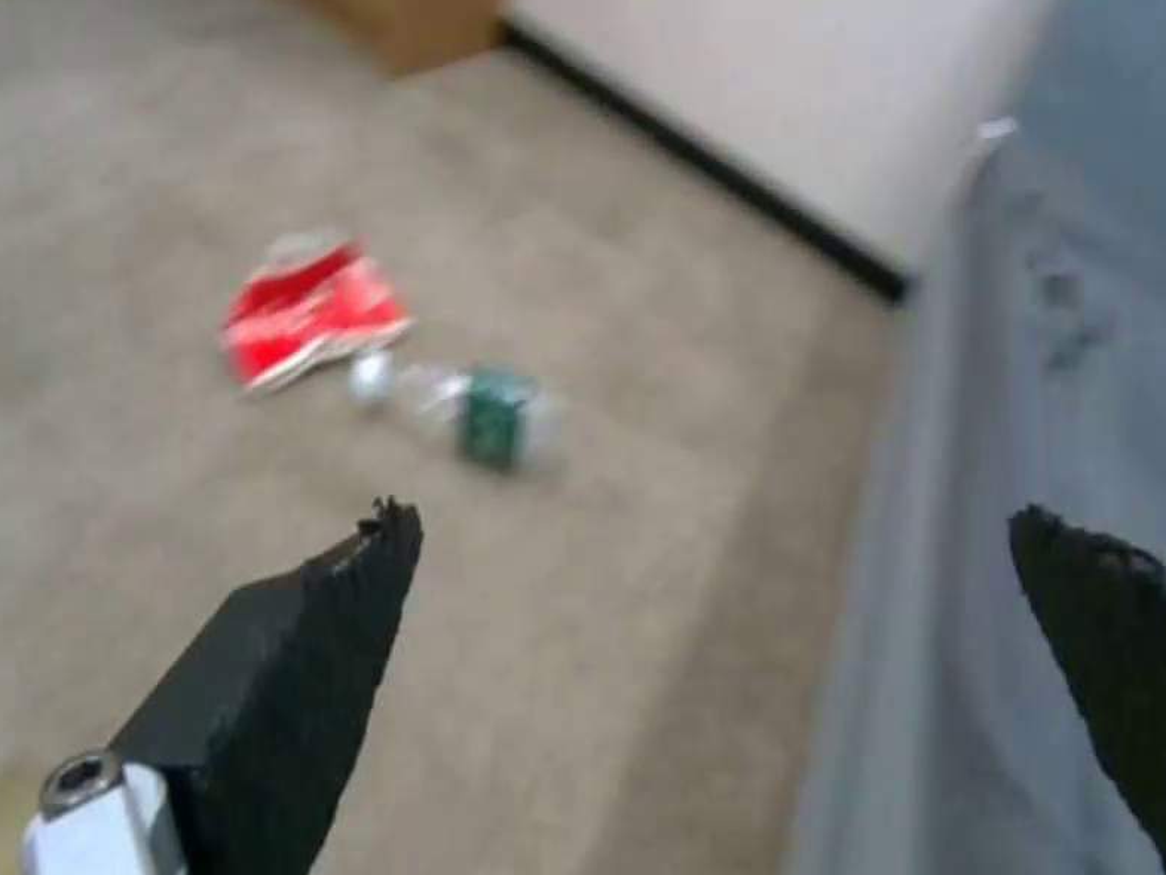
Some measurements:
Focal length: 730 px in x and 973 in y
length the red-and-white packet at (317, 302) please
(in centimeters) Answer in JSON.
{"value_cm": 15.7}
